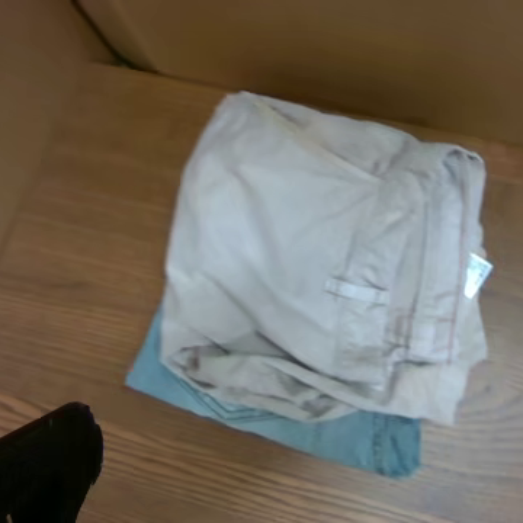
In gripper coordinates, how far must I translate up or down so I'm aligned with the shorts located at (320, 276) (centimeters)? down 11.4 centimeters
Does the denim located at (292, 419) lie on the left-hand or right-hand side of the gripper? left
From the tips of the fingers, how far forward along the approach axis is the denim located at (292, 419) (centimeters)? 22.3 centimeters
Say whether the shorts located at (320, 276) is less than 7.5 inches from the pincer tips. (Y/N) N
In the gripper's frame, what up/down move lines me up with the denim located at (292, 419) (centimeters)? down 21.6 centimeters
